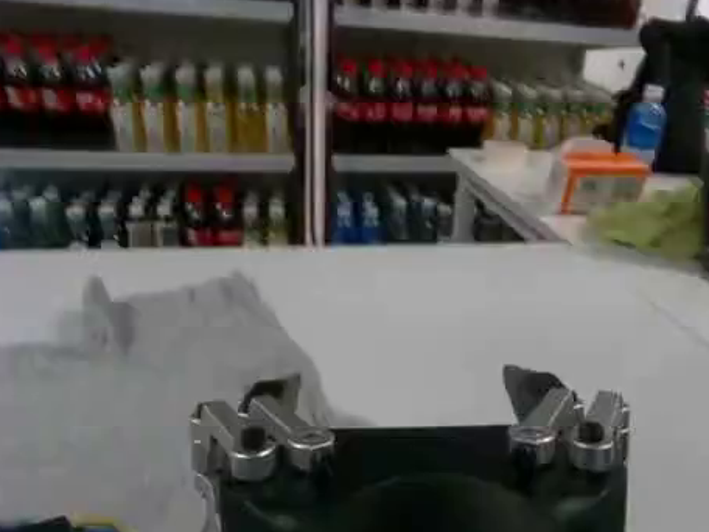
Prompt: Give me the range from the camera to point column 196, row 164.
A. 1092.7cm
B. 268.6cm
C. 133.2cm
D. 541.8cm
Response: C. 133.2cm

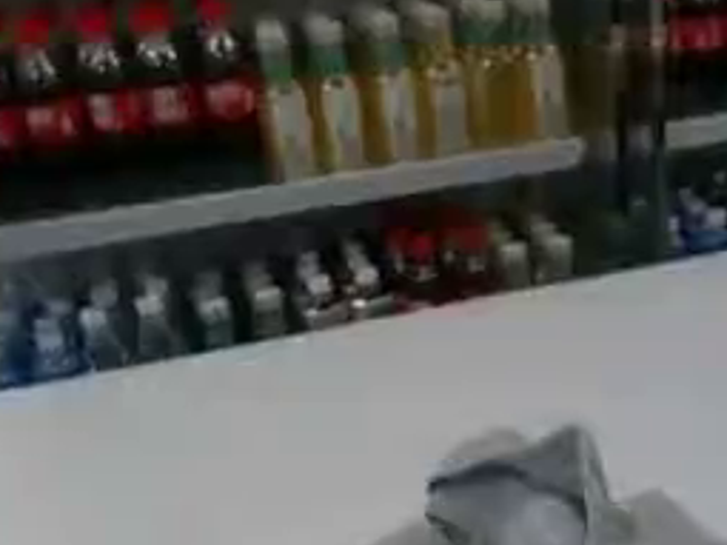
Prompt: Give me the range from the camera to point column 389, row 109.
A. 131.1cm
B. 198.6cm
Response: A. 131.1cm

